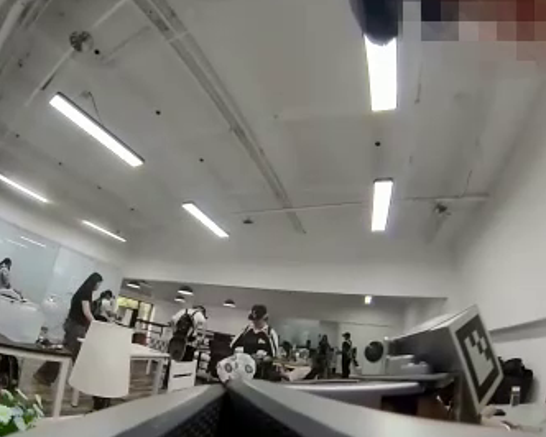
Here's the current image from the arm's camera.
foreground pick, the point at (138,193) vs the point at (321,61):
the point at (321,61)
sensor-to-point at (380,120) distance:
2.57m
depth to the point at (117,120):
2.93m
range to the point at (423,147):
2.75m
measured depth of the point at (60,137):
3.11m
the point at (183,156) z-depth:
3.61m
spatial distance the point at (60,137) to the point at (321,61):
3.99m
